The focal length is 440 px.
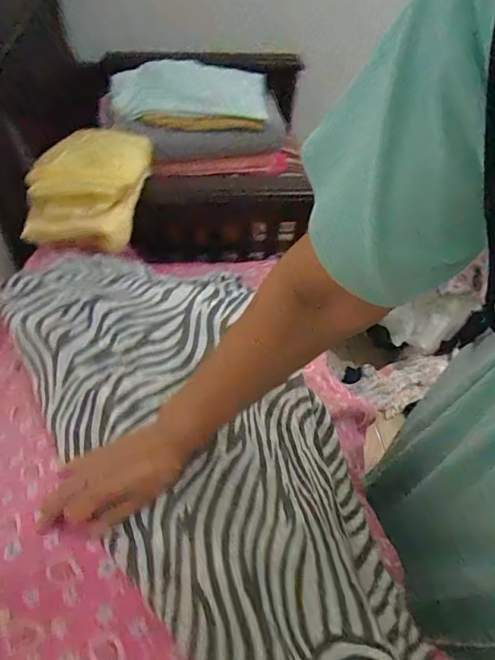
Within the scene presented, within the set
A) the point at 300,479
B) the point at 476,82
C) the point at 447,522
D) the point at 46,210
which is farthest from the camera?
the point at 46,210

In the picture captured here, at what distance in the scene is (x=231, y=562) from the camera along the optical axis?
1.247ft

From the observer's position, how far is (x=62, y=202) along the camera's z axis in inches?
25.22

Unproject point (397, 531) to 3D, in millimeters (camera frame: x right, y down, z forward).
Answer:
(227, 305, 672)

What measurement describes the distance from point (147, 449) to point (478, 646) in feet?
1.71

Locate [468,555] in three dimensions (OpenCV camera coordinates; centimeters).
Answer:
(26.4, 26.9, 53.0)

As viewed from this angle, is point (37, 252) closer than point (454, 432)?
No

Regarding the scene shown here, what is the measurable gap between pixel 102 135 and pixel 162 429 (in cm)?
60.0

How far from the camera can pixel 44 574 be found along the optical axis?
381 millimetres

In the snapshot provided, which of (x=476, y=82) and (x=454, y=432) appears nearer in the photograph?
(x=476, y=82)

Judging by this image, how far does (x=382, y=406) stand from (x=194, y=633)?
895 millimetres

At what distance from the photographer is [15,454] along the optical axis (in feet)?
1.56

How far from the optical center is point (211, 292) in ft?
2.00

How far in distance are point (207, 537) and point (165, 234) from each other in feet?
1.94

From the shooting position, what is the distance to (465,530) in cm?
52.2

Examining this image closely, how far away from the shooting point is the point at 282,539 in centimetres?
39.7

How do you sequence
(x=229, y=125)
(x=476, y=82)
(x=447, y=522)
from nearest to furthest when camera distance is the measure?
(x=476, y=82) < (x=447, y=522) < (x=229, y=125)

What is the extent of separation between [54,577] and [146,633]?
0.311ft

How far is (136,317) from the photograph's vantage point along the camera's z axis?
54.2cm

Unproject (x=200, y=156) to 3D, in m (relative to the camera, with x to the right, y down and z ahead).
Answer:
(-0.092, -0.339, 0.857)

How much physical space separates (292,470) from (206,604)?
142mm

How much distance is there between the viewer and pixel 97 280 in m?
0.60

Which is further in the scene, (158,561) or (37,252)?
(37,252)
